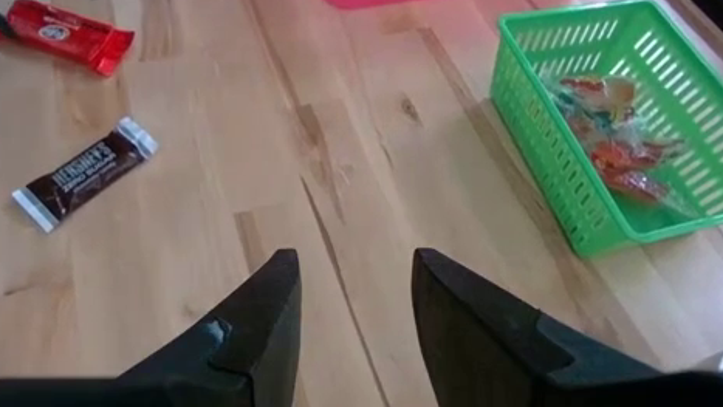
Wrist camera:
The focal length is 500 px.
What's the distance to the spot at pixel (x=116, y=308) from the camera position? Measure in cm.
24.4 centimeters.
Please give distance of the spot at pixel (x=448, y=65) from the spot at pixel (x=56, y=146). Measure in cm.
Approximately 25.9 centimeters.
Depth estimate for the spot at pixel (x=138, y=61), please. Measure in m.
The camera is 0.322 meters from the spot at pixel (x=138, y=61).
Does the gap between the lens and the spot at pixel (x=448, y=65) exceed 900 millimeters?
no
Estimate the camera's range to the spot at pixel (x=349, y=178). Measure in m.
Approximately 0.301 meters.
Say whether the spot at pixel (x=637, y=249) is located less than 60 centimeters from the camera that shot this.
yes
